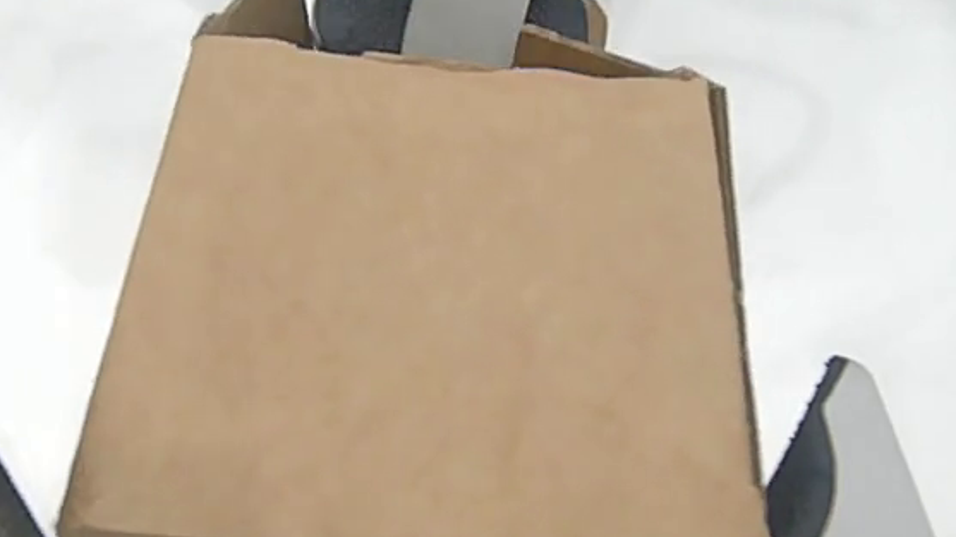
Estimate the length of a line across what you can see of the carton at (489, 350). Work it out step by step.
True span ≈ 8.1 cm
Edges: (115, 312), (747, 377)
Apparent span = √((747 − 115)² + (377 − 312)²) = 635 px
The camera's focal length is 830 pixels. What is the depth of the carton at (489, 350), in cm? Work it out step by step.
Distance = focal length × true span ÷ apparent span = 830 × 8.1 ÷ 635 = 10.6 cm
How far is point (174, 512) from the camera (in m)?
0.092
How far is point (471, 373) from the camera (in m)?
0.100
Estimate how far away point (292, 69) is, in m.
0.126
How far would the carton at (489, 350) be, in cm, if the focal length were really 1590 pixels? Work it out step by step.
Distance = focal length × true span ÷ apparent span = 1590 × 8.1 ÷ 635 = 20.3 cm
